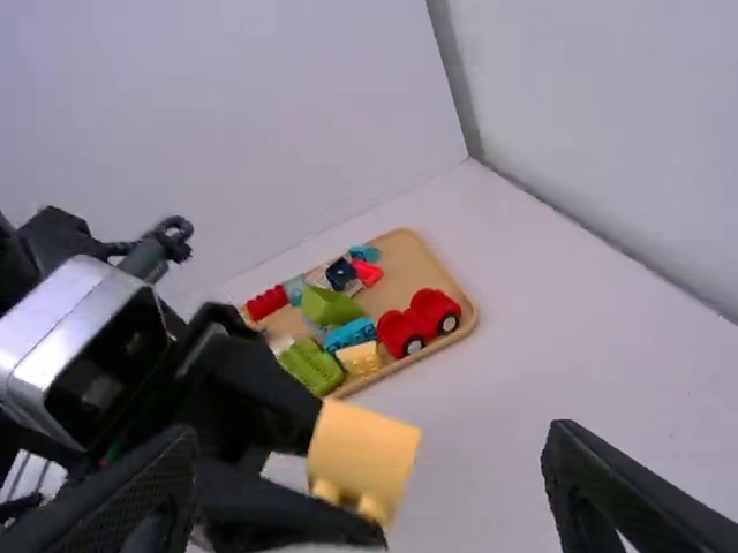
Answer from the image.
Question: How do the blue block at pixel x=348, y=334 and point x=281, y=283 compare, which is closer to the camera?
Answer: blue block at pixel x=348, y=334

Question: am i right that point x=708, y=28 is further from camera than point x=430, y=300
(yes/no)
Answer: No

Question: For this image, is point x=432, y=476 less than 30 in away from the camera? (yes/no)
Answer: Yes

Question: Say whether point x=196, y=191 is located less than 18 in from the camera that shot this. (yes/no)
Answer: No

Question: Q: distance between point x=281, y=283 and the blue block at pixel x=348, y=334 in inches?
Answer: 7.9

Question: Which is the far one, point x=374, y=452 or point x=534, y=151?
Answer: point x=534, y=151

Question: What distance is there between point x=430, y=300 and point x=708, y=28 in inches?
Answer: 13.3

